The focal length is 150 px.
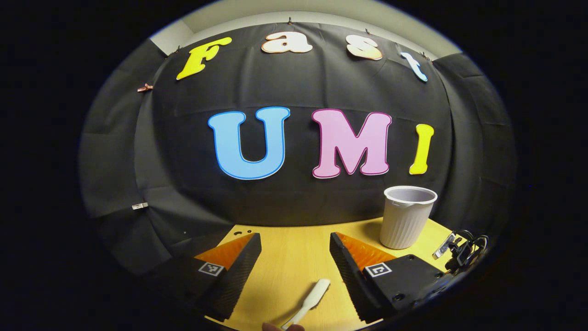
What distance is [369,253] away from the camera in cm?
8.8

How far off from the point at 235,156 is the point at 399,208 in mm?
594

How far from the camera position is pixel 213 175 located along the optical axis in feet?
1.718

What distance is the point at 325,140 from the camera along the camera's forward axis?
501mm

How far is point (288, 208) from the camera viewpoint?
585 mm

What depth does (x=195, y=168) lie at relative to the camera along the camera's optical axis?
1.682 feet

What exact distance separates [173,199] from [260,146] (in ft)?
1.686

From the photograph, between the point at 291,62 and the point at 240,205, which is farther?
the point at 240,205

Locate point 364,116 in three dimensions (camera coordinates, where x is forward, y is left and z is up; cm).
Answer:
(47.0, -26.2, 22.2)

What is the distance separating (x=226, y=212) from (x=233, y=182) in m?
0.182

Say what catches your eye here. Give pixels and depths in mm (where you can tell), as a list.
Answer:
- tabletop (294, 257): 424 mm
- broom (308, 301)
- garbage bin (406, 223): 349 mm

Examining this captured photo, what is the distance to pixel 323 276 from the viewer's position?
1.058ft

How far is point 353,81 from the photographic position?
0.435 metres

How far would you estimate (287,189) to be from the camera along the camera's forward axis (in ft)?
1.827

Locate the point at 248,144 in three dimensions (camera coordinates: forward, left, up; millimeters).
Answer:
(496, 162, 99)

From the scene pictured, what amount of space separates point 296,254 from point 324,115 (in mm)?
568
